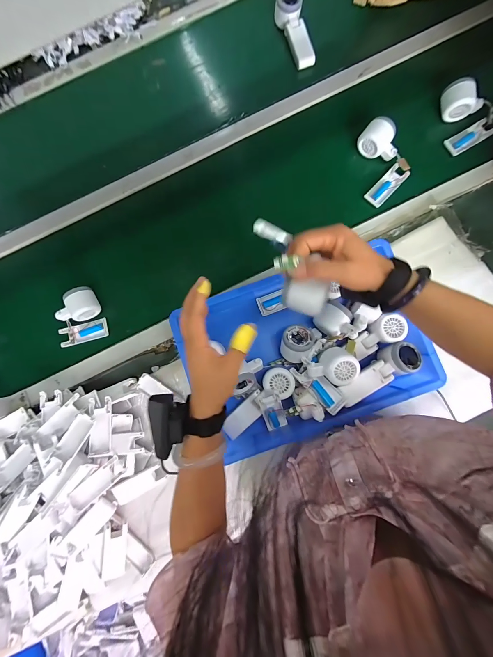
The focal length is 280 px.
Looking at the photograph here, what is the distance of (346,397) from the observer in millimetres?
495

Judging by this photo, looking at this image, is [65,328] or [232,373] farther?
[65,328]

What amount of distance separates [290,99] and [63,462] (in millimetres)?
897

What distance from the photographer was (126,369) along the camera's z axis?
1.857 feet

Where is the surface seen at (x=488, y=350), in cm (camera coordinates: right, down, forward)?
(27.2, 2.4, 31.8)

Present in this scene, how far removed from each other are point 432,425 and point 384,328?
0.248 m

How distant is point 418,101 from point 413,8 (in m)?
0.261

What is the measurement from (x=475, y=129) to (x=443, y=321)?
0.571 metres

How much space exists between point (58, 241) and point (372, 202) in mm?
714

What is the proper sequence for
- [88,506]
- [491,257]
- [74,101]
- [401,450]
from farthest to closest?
[74,101] → [491,257] → [88,506] → [401,450]

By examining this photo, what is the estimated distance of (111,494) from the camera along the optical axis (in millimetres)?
534

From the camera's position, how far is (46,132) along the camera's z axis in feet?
2.115

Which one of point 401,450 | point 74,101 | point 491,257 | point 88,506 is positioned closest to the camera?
point 401,450

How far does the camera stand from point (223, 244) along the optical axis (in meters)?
0.837

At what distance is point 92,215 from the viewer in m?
0.660

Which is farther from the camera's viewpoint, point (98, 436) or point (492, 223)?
point (492, 223)

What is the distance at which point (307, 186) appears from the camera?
0.710m

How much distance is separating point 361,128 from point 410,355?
0.495 meters

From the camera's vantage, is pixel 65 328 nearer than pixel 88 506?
No

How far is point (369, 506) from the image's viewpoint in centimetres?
25.3

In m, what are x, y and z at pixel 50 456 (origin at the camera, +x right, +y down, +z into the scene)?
(-0.350, 0.228, 0.498)

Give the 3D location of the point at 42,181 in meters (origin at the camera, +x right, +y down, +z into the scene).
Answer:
(-0.504, -0.362, 0.668)

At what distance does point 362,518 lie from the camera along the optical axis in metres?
0.250
